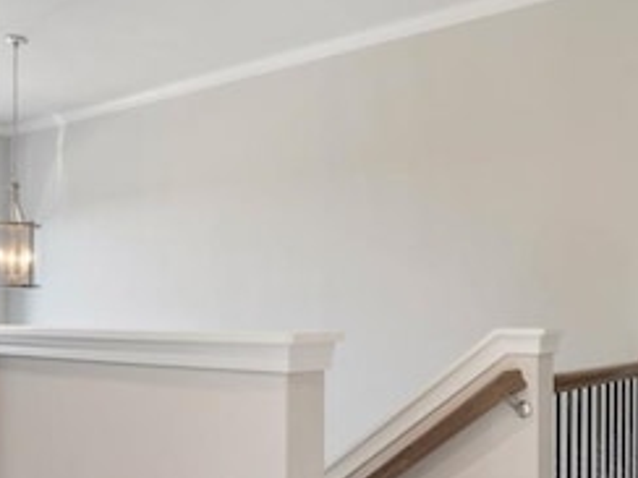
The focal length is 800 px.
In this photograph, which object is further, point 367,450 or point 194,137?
point 194,137

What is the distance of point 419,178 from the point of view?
4.13 m

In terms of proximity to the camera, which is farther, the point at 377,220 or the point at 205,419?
the point at 377,220

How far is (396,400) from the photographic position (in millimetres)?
4164

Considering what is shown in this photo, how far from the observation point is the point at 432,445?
233 cm

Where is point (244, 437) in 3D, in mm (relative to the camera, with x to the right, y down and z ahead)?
(-148, 395, 1550)

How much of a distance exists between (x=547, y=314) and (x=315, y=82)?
1.92 metres

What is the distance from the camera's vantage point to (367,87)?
438 cm

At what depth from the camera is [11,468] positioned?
2068mm

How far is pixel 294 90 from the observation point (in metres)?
4.73

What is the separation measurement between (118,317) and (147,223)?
2.44 feet

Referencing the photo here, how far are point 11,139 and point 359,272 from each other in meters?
3.78

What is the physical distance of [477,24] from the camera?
3.95m

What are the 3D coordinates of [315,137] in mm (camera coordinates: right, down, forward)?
(-27, -567, 4608)

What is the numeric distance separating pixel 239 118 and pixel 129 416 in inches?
135

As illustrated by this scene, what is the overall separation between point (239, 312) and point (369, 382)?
107cm

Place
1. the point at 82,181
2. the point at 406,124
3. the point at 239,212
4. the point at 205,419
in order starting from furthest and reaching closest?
1. the point at 82,181
2. the point at 239,212
3. the point at 406,124
4. the point at 205,419

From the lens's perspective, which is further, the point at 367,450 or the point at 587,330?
the point at 587,330

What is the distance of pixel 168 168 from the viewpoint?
5422 millimetres

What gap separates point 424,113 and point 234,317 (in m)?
1.74

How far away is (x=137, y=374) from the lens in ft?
5.82

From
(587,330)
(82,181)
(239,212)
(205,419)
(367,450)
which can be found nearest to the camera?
(205,419)

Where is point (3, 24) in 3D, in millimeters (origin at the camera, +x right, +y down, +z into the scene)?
(-1659, -1114, 4270)
